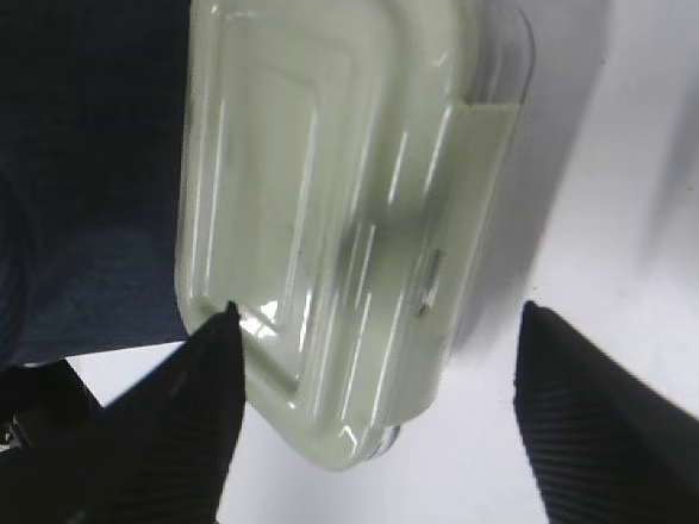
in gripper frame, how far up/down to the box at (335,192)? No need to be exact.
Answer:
up by 0.02 metres
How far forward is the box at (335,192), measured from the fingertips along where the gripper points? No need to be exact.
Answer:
0.03 metres
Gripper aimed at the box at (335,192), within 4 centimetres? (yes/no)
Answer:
yes
